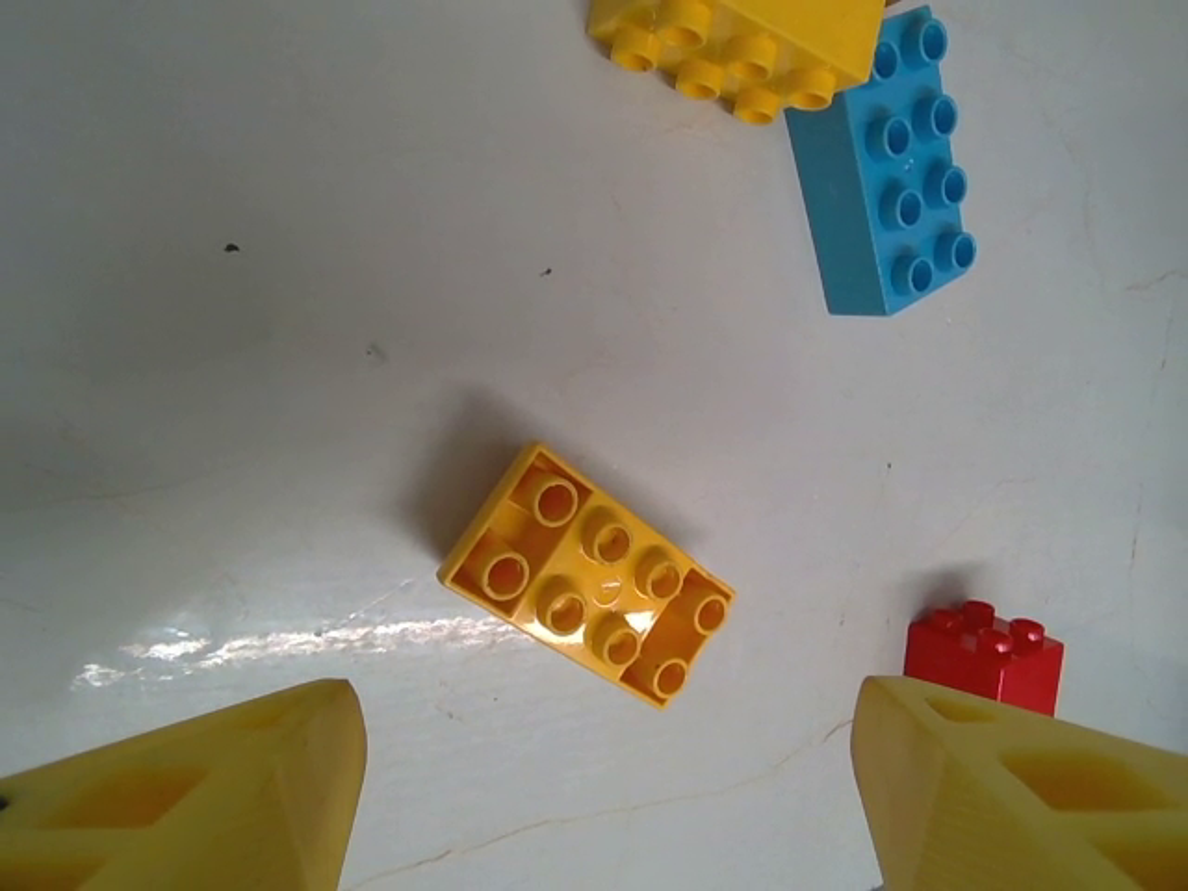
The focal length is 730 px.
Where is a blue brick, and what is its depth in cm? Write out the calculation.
Location: (880, 180)
Endpoints: (802, 184), (951, 151)
Size in pixels = sqrt((951 - 802)^2 + (184 - 151)^2) = 153 px
Physical size ≈ 3.7 cm
Depth = focal length * physical size / size in pixels = 730 * 3.7 / 153 = 17.7 cm
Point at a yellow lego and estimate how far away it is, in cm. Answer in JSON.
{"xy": [554, 555], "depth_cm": 14.3}
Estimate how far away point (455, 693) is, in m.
0.158
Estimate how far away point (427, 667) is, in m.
0.154
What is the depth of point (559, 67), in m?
0.145
